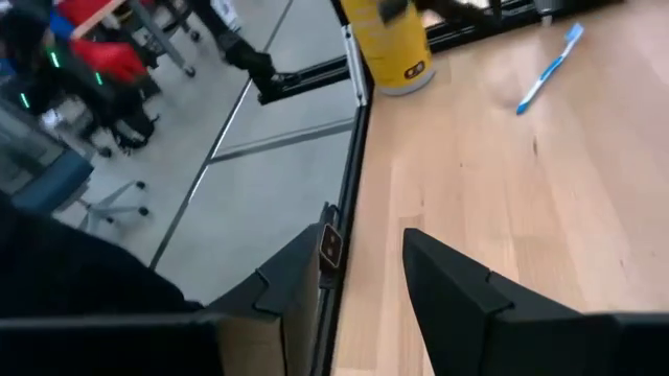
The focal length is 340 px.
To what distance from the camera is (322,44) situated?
3064 millimetres

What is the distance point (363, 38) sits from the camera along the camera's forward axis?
54.7 centimetres

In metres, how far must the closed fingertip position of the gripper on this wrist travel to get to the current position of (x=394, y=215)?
0.34

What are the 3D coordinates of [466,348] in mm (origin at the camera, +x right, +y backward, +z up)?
(27, -68, -33)

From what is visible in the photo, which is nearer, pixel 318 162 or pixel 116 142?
pixel 318 162

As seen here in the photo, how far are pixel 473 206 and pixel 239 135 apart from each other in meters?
2.47

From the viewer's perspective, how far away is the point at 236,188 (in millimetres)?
2213

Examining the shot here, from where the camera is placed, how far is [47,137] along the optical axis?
89.73 inches

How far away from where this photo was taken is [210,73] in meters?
3.92

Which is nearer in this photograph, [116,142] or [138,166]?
[138,166]

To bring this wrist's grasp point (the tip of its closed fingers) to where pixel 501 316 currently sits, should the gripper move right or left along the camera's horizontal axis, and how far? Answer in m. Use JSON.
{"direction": "right", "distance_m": 0.018}

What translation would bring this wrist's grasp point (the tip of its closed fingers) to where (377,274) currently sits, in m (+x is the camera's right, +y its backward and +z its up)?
(0.043, -0.292, -0.087)

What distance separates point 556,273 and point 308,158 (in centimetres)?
182.4

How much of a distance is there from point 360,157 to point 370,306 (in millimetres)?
248

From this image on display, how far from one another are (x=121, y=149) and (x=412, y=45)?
3837mm

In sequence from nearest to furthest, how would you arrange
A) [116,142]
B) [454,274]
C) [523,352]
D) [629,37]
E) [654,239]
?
[523,352], [454,274], [654,239], [629,37], [116,142]

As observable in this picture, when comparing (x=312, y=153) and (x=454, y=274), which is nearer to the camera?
(x=454, y=274)

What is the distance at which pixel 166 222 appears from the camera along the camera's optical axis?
90.84 inches

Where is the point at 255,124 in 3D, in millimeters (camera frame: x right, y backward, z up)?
(-610, -2665, 477)

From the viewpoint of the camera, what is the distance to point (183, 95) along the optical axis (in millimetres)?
3820

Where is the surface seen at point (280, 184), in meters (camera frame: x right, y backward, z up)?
(-0.315, -2.041, 0.006)

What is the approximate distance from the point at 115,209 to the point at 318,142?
1.70 m

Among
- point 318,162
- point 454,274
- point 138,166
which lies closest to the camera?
point 454,274

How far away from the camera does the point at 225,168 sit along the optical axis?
2432 millimetres

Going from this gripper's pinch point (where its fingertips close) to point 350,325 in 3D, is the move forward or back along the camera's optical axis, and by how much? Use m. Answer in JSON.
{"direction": "forward", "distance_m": 0.266}

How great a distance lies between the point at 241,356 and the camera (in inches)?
1.47

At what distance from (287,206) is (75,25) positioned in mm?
2747
